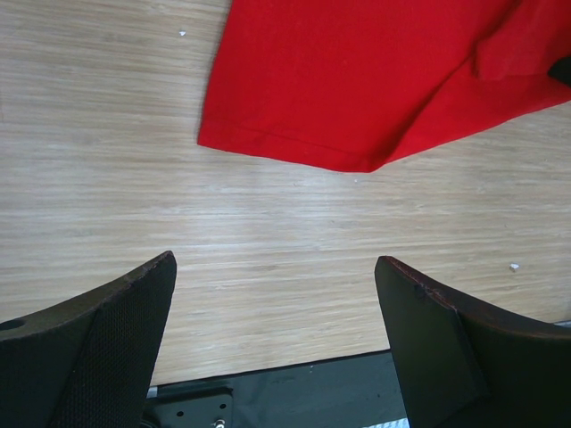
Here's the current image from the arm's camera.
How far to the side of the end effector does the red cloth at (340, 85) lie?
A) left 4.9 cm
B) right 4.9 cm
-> B
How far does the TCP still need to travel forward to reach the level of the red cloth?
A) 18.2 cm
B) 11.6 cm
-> A
